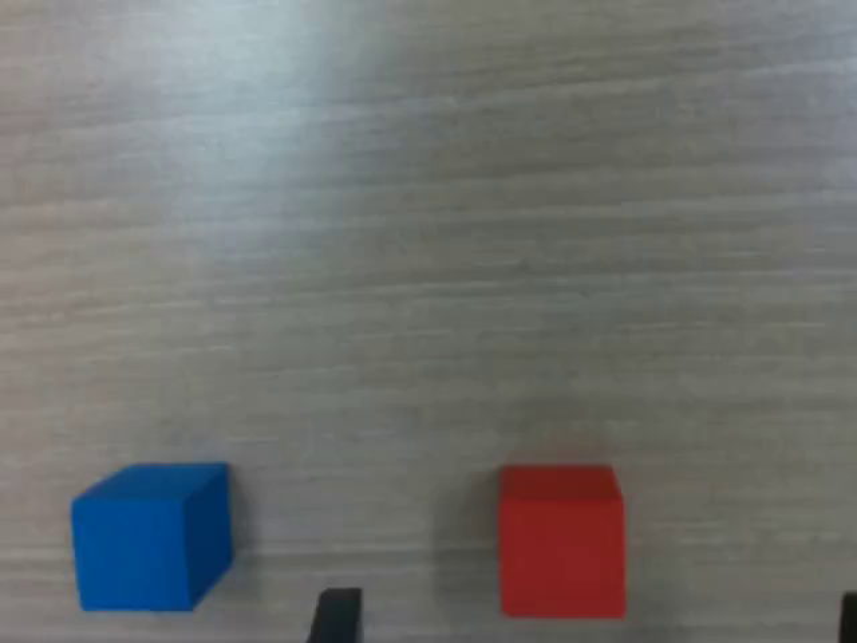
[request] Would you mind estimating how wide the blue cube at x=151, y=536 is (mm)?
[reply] 36 mm.
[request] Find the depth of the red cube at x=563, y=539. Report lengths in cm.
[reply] 16.6 cm.
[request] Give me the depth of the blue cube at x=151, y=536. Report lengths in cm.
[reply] 17.4 cm.
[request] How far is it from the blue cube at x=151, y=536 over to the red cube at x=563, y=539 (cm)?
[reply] 8.6 cm.
